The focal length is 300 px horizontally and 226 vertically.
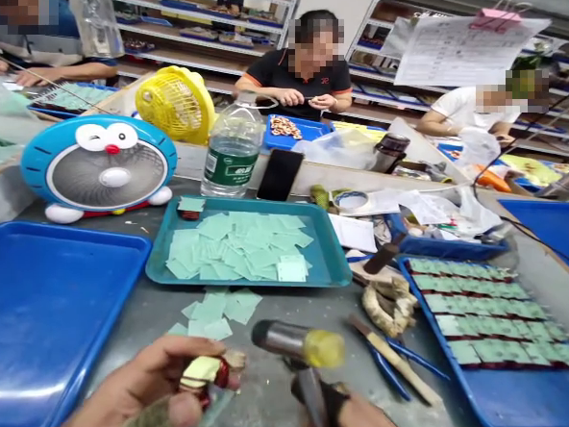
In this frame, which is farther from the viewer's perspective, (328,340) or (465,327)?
(465,327)

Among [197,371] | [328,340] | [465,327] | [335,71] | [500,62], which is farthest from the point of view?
[335,71]

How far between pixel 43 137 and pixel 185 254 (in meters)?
0.324

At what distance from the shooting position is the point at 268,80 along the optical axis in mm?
1209

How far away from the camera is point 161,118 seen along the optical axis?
68.4cm

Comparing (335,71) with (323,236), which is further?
(335,71)

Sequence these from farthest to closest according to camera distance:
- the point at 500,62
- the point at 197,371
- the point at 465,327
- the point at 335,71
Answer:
1. the point at 335,71
2. the point at 465,327
3. the point at 500,62
4. the point at 197,371

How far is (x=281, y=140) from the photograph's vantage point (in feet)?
3.376

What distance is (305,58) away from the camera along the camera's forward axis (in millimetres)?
1088

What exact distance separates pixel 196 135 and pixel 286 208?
367mm

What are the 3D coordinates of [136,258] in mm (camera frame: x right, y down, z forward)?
(-245, 97, 503)

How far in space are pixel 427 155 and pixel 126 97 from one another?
0.965 metres

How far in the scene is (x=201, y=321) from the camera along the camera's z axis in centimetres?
46.6

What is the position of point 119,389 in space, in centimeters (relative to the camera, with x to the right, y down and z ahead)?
(-11.9, 16.5, 23.5)

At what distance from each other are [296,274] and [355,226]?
0.747 feet

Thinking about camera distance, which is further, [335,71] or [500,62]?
[335,71]

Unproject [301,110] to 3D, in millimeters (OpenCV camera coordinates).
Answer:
(78, -643, 1353)

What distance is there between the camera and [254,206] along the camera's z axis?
0.683m

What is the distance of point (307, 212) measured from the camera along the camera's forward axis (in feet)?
2.319

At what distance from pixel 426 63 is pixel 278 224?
44.2 centimetres

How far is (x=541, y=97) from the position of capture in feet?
8.177

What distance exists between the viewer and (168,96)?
68.5 cm

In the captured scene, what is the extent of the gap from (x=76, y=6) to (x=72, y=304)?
0.632 metres
